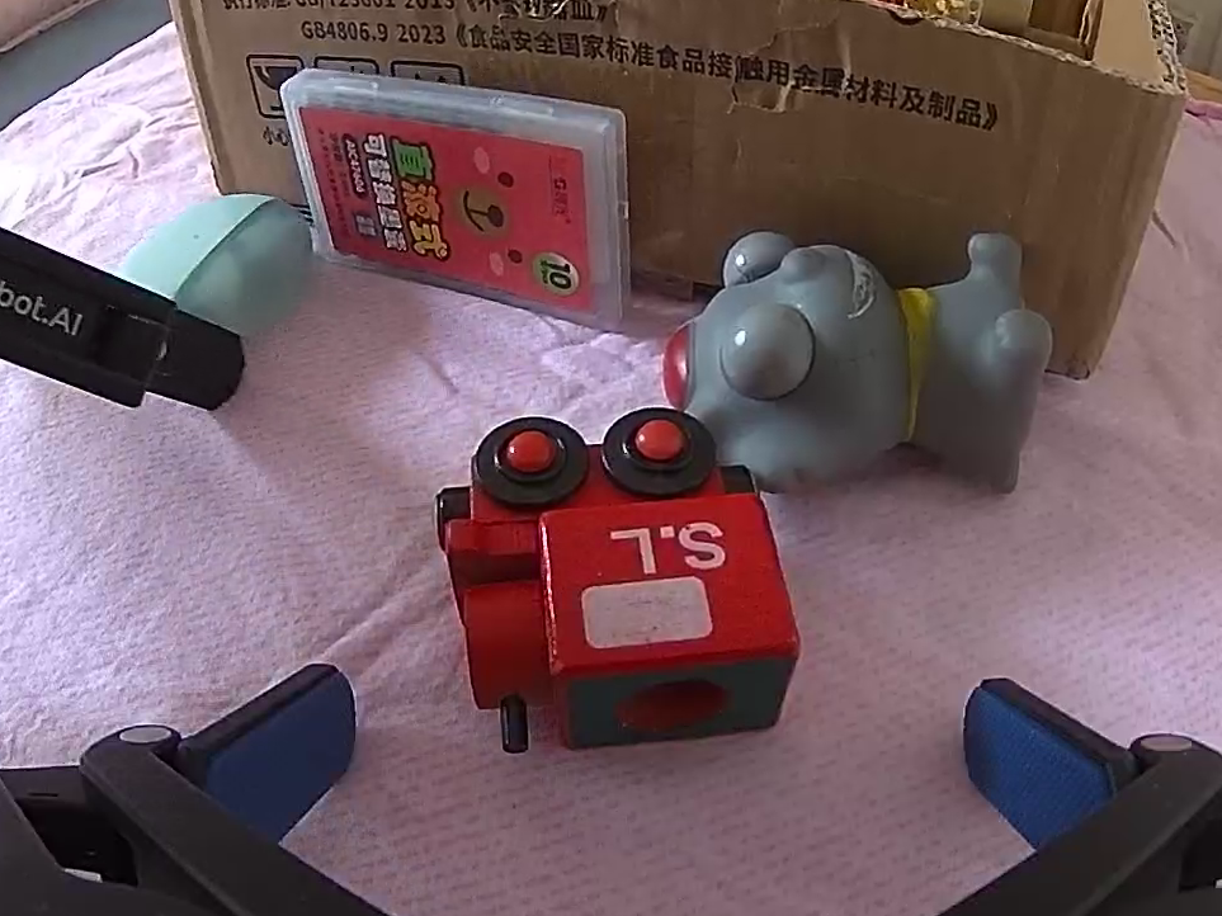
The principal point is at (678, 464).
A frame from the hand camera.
Give the position of the red label in the camera frame (x right, y down, z forward), in millimetres.
(-45, -60, 209)

Give me the signed offset of the red toy train from the camera along each of the axes x right, y down, z forward, in millimetres.
(-4, 19, 137)

Tell me the coordinates of the grey toy dog in the camera's frame of reference, where the axes are x right, y down, z forward, in millimetres.
(36, -17, 167)

